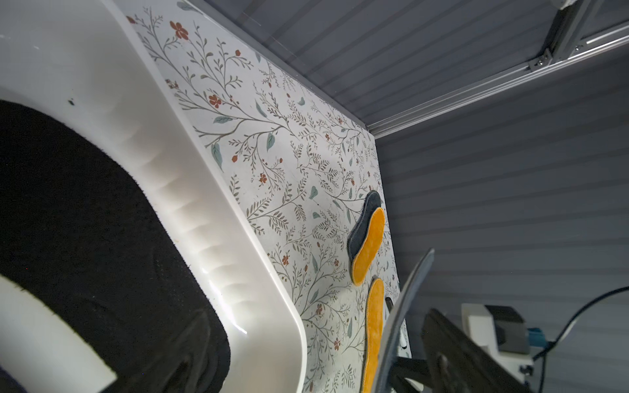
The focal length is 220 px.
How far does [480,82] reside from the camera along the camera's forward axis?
58.4cm

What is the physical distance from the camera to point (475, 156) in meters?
0.60

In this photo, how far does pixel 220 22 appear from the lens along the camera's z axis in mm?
307

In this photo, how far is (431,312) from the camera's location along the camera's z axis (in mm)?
91

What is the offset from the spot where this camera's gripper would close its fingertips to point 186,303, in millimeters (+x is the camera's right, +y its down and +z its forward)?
(-103, 30, 82)

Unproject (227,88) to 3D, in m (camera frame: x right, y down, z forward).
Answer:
(-0.113, -0.132, 0.288)

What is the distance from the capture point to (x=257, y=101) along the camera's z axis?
1.083 feet

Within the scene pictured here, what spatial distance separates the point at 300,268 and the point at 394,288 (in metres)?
0.42

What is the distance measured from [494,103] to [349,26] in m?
0.47

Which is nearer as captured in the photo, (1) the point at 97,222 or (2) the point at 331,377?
(1) the point at 97,222

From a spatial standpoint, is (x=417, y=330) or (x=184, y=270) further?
(x=417, y=330)

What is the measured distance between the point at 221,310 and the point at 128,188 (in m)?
0.14

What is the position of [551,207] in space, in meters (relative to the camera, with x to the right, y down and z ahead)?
(0.554, 0.025, 0.513)

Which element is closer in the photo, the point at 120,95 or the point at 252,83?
the point at 120,95

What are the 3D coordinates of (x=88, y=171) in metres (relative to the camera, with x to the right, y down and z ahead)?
(-0.153, -0.016, 0.149)

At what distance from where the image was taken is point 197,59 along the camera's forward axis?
0.26 meters

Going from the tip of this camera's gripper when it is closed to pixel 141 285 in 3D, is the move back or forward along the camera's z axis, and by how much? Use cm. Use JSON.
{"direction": "forward", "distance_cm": 6.4}

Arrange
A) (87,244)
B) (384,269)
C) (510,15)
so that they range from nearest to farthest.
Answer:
(87,244) < (510,15) < (384,269)

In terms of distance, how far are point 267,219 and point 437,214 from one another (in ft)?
1.81

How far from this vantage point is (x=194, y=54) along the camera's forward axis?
258 millimetres

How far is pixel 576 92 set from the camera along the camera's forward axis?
0.50m

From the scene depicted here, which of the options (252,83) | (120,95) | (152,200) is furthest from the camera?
(252,83)

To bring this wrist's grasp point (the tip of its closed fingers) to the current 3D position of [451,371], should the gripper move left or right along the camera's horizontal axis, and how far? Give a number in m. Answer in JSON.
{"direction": "right", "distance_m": 0.049}

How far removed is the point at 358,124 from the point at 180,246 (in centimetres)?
58.4

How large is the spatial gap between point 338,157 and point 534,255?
518mm

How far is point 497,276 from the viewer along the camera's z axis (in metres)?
0.56

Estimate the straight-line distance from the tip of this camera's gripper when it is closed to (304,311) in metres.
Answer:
0.26
